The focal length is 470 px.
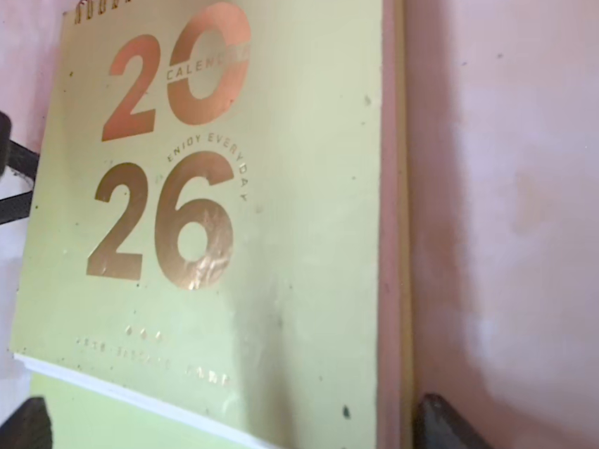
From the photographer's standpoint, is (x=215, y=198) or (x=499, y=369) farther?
(x=215, y=198)

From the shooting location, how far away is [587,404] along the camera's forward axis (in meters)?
0.095

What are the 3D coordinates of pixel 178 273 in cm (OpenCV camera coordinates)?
(-3.5, 1.2, 13.3)

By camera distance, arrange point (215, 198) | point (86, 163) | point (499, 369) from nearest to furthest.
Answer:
point (499, 369) → point (215, 198) → point (86, 163)

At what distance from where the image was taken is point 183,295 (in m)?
0.130

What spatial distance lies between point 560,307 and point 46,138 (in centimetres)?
17.0

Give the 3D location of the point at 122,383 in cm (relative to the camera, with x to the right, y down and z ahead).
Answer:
(-5.3, 4.3, 13.9)

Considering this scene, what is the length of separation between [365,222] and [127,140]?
0.282ft

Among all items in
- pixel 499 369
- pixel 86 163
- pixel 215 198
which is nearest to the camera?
pixel 499 369

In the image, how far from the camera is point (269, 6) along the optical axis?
0.125 metres

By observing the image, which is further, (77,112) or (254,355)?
(77,112)

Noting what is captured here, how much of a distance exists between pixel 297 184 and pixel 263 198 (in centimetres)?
1.0

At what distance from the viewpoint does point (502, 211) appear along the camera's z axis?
0.103 metres

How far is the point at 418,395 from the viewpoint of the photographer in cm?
10.9

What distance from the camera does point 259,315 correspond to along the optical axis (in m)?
0.117

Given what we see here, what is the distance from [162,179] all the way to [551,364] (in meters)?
0.102

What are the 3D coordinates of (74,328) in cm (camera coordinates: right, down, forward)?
(-7.5, 3.2, 15.2)

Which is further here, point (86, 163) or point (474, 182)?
point (86, 163)

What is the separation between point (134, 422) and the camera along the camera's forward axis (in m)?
0.155

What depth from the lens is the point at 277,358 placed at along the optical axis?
113mm

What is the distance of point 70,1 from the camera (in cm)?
21.5

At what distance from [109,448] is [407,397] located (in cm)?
10.7
